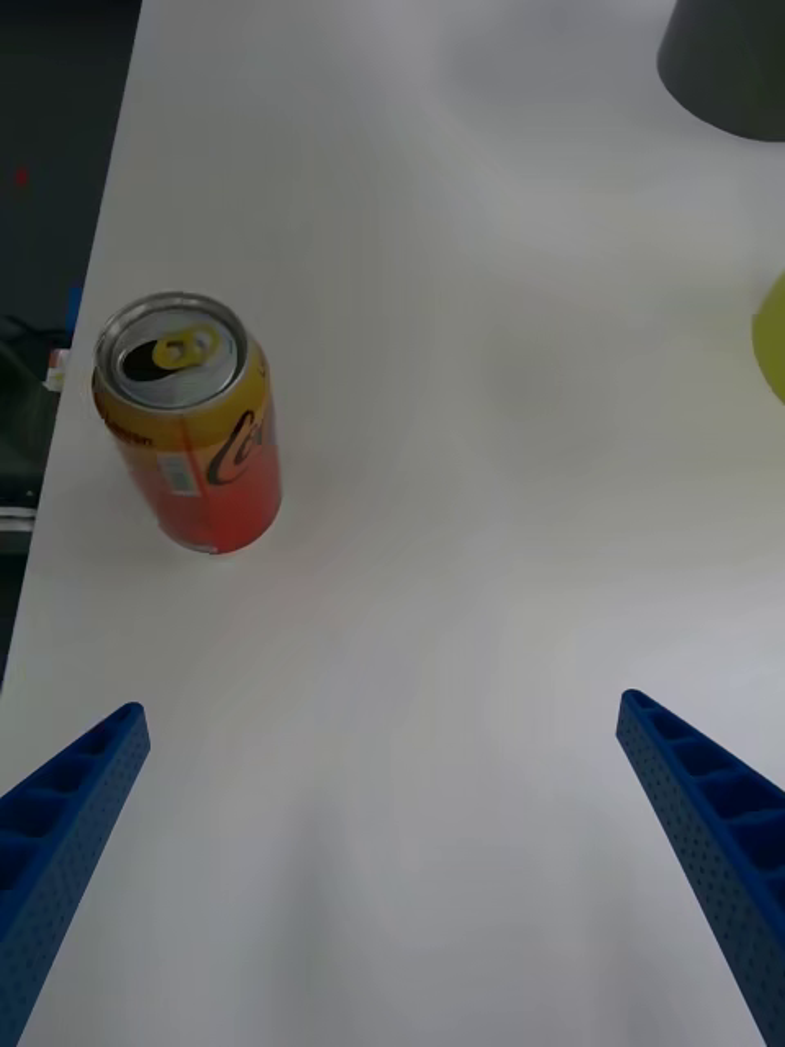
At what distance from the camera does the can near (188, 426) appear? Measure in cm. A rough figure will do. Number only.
22

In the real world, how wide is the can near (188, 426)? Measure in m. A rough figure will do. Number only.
0.06

